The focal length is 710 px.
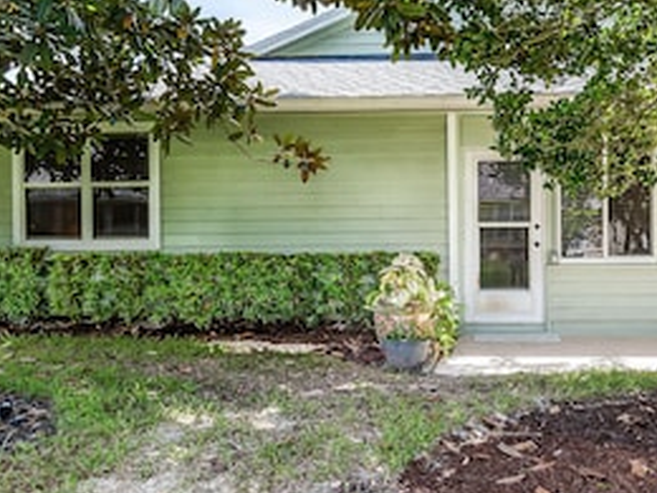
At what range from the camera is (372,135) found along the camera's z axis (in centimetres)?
858

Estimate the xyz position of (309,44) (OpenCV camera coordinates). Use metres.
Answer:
(-0.18, -3.05, 11.04)

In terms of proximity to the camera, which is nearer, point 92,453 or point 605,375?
point 92,453

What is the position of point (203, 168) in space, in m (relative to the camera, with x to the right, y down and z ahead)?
(-1.40, -0.95, 9.15)

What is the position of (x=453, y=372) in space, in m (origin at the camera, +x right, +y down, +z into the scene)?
(1.12, 1.10, 6.07)

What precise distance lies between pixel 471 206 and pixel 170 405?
468 centimetres

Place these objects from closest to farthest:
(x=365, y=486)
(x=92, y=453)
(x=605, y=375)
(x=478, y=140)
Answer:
1. (x=365, y=486)
2. (x=92, y=453)
3. (x=605, y=375)
4. (x=478, y=140)

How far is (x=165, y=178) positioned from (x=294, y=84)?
6.40 feet

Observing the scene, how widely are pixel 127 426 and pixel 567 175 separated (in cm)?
307

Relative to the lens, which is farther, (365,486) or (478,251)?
(478,251)

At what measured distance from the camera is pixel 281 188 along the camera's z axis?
8886 millimetres

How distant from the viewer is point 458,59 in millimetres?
4204

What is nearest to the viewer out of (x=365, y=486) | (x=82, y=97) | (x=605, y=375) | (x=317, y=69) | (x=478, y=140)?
(x=365, y=486)

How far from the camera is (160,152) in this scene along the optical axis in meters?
9.19

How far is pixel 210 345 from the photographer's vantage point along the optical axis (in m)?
7.50

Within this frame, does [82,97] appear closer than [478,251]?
Yes

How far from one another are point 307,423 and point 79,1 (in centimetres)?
261

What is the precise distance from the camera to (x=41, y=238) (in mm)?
9762

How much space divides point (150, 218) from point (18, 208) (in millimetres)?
1604

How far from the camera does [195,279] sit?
8.23 metres

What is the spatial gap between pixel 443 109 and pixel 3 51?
4.07 metres

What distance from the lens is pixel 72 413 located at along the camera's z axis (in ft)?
15.3

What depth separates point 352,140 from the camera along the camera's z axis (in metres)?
8.64
